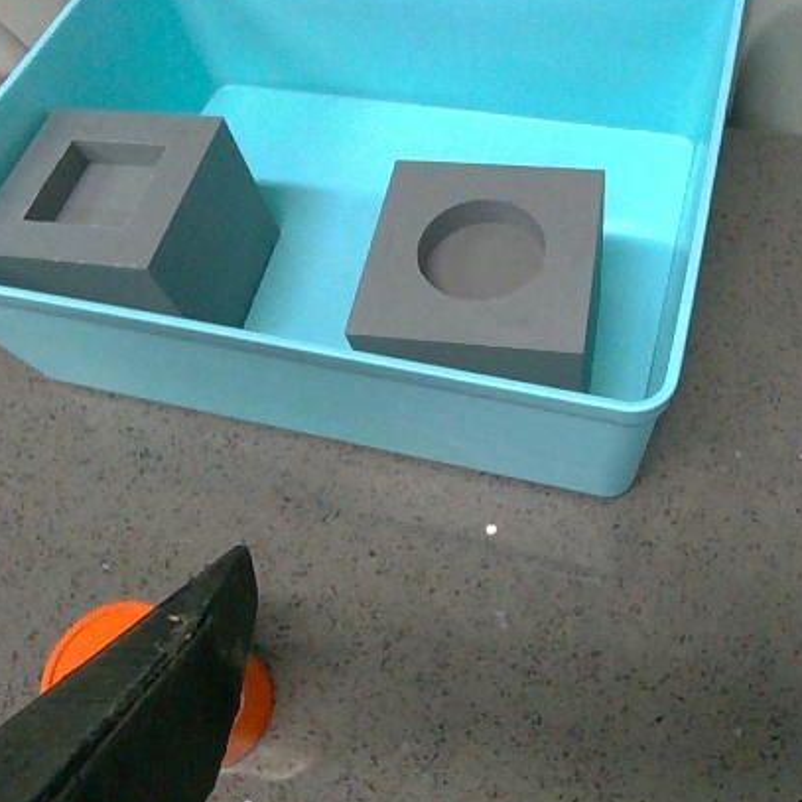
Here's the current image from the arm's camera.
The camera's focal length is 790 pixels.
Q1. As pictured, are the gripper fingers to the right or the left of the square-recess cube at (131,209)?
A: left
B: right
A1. B

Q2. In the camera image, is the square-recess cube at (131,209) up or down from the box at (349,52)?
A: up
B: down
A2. B

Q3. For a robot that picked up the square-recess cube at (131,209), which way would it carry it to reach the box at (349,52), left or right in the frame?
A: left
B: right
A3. B

